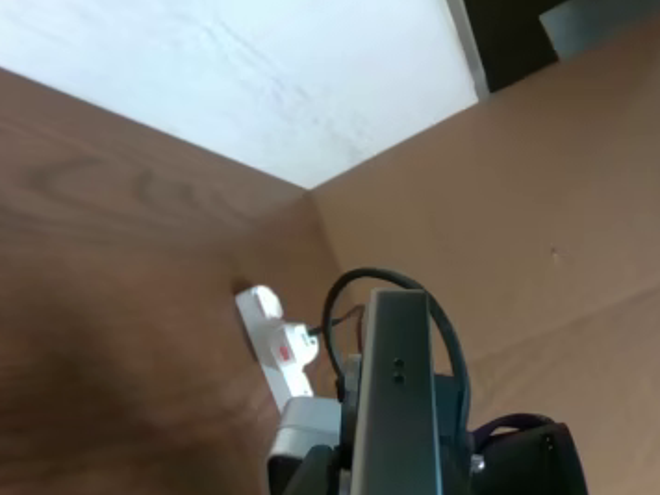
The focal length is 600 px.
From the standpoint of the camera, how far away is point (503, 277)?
100.5 cm

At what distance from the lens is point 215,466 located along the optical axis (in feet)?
1.792

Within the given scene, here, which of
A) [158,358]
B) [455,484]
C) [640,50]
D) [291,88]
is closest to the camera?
[455,484]

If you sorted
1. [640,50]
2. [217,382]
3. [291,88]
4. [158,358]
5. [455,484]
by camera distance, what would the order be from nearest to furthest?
[455,484] < [158,358] < [217,382] < [291,88] < [640,50]

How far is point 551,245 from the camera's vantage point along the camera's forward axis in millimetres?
977

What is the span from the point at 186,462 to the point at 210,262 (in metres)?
0.255

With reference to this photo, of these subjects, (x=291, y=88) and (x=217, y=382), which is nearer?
(x=217, y=382)

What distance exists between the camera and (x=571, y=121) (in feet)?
3.187

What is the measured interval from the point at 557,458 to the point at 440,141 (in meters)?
0.860

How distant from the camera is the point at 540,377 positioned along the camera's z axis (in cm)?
97.1

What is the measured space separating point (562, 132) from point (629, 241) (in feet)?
0.690

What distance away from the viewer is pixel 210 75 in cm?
65.9

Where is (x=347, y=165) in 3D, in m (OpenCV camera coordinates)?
(0.035, -0.150, 1.121)

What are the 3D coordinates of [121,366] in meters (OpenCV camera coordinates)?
(-0.167, 0.096, 0.499)

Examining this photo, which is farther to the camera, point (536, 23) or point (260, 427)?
point (536, 23)

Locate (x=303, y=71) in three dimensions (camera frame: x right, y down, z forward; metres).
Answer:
(-0.030, -0.209, 0.728)

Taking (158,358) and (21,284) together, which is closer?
(21,284)

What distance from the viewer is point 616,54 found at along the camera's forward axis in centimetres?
94.8

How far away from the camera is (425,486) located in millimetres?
75

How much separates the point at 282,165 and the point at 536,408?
0.580m

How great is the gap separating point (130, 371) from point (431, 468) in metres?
0.466

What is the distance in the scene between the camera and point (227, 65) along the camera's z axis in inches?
25.73

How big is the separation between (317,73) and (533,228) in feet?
1.533
